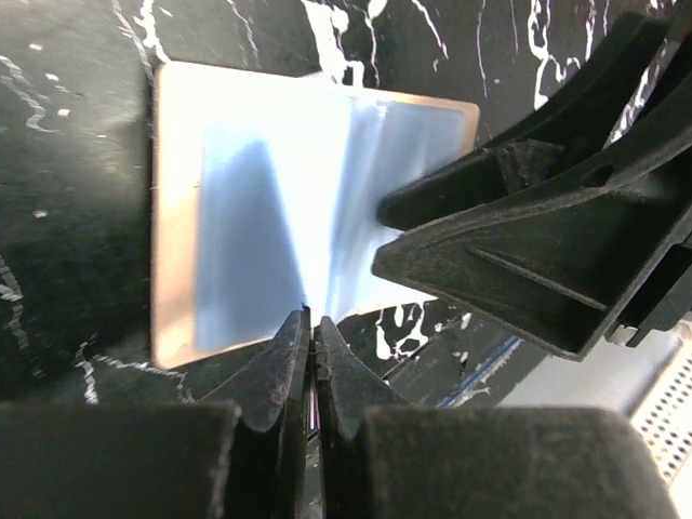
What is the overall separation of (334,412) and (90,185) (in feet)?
0.355

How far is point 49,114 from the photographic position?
12.2 cm

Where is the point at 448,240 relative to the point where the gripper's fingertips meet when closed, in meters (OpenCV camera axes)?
(0.047, -0.026, 0.019)

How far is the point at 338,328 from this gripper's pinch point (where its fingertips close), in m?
0.083

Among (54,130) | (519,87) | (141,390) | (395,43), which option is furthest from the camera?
(519,87)

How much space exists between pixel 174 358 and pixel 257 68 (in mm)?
108

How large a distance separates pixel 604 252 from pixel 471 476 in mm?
150

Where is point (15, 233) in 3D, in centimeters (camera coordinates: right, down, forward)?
(-9.4, -0.7, 12.6)

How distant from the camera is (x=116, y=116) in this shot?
133 mm

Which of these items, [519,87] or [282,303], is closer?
[282,303]

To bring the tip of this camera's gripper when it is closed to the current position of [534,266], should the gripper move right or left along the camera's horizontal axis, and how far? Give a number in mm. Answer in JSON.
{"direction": "right", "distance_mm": 76}

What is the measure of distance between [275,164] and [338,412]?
0.387ft

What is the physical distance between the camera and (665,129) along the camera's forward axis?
0.429ft

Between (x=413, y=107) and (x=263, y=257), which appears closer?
(x=263, y=257)

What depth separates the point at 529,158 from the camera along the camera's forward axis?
0.192 meters

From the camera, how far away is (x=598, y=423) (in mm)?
34

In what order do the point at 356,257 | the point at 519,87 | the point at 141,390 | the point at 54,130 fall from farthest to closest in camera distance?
1. the point at 519,87
2. the point at 356,257
3. the point at 141,390
4. the point at 54,130

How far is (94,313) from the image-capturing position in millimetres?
149

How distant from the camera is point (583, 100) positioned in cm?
17.8

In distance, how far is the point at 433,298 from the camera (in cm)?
27.5

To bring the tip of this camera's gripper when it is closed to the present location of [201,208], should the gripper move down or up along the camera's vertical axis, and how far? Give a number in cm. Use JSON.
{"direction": "up", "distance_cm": 3.7}

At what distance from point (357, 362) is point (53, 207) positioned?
10.0cm

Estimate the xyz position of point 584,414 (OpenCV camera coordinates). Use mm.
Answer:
(17, 11, 34)

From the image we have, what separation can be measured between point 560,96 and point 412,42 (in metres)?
0.063

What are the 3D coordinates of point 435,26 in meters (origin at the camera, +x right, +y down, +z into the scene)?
(0.038, -0.100, 0.203)

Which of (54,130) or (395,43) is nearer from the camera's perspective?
(54,130)

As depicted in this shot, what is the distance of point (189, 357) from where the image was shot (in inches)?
6.89
